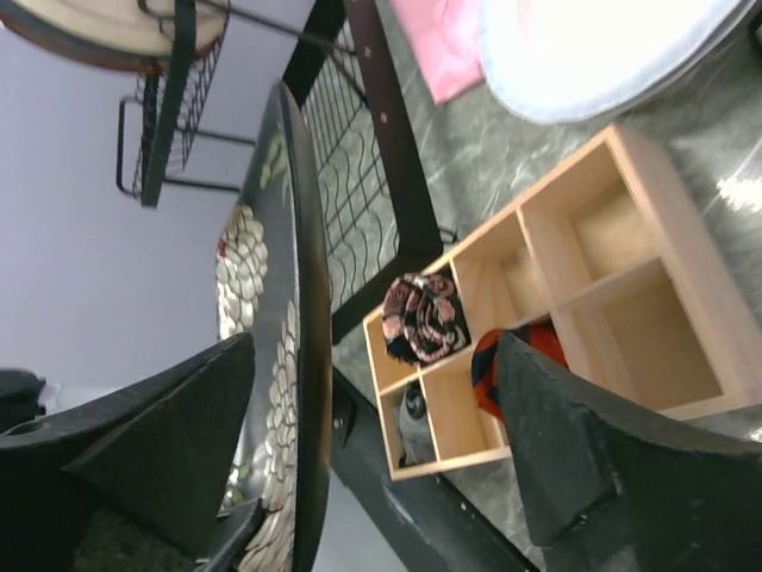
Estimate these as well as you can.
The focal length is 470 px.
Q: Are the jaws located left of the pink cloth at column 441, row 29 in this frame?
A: yes
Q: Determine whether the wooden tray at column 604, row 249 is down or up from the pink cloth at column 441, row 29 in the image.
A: down
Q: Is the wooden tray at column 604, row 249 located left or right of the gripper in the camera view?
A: right
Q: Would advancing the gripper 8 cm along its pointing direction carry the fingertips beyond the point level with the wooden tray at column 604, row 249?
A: no
